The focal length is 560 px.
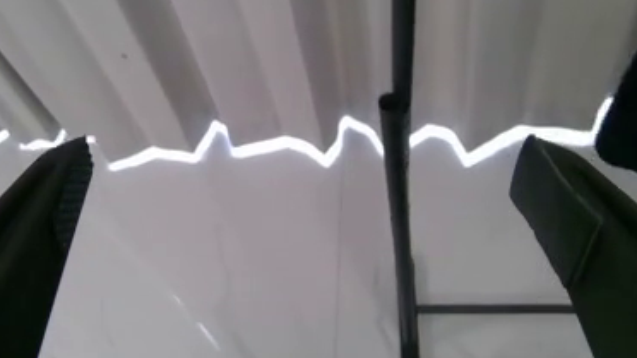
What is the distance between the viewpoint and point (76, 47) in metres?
1.158

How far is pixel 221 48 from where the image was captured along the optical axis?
1160mm

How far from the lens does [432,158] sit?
136.1cm

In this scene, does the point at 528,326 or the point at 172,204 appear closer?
the point at 528,326

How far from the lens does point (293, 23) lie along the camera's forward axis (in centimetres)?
106.8

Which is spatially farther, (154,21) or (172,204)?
(172,204)

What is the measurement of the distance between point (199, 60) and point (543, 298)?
0.860 metres

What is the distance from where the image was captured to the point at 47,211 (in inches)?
7.00

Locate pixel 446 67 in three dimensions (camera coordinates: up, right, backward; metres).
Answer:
(0.234, 0.265, -1.202)

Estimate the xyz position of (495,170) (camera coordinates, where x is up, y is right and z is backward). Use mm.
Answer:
(19, 402, -1324)

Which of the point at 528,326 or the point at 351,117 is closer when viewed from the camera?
the point at 528,326

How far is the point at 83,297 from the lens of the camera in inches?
49.48

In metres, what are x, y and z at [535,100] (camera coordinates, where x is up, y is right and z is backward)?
(0.171, 0.467, -1.260)

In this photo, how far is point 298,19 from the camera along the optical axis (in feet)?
3.506

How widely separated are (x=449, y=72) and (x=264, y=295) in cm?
62.3

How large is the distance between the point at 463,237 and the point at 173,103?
0.726 metres

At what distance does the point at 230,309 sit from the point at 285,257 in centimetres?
16.7

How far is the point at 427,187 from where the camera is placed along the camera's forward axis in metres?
1.322

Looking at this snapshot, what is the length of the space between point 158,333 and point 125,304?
114 millimetres

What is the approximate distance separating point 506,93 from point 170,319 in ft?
2.895

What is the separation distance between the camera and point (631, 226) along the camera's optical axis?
7.12 inches
